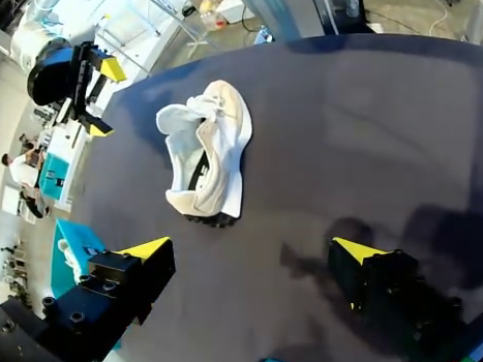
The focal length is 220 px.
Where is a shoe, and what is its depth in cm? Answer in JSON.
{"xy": [207, 130], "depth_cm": 33.1}
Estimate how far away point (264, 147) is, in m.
0.393
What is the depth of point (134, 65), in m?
2.700
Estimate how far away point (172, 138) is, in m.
0.351
